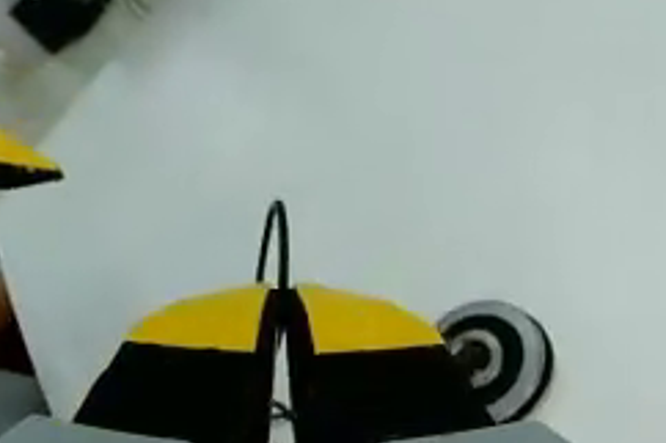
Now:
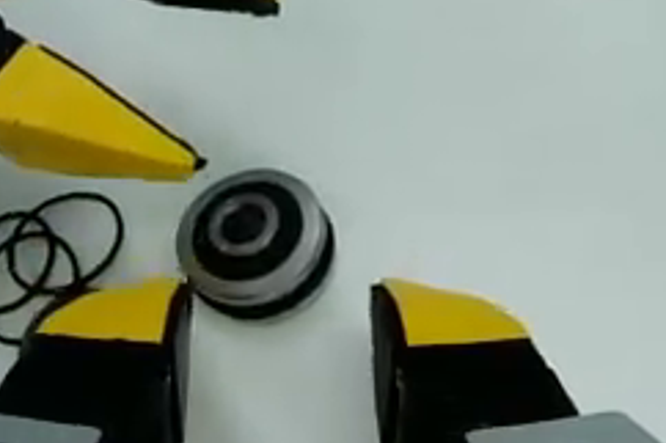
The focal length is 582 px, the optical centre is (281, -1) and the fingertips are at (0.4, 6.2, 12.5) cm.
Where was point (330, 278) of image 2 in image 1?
[550, 389]
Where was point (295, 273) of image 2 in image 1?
[524, 390]
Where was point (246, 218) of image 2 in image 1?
[474, 354]
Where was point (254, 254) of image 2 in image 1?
[489, 384]
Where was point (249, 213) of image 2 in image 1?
[474, 349]
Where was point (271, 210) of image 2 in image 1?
[492, 343]
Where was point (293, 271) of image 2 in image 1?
[522, 388]
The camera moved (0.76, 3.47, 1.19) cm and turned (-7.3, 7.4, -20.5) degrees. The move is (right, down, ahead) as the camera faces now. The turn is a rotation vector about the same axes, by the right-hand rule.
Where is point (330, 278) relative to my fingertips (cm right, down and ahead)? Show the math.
Same point in image 1: (550, 389)
Lens distortion: too large to triangulate
Estimated depth ≈ 14.7 cm
Right of the camera ≈ 1.3 cm
Down from the camera ≈ 7.7 cm
From the fingertips = (right, down, depth) - fingertips = (1.3, 7.7, 14.7) - (0.4, 6.2, 12.5) = (0.9, 1.5, 2.2) cm
Between the fingers? no
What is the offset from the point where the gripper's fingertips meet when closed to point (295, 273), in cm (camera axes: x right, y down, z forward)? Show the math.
Same point in image 1: (524, 390)
Lens distortion: too large to triangulate
Estimated depth ≈ 13.4 cm
Right of the camera ≈ 0.3 cm
Down from the camera ≈ 6.9 cm
From the fingertips = (right, down, depth) - fingertips = (0.3, 6.9, 13.4) - (0.4, 6.2, 12.5) = (-0.1, 0.7, 0.9) cm
Between the fingers? maybe
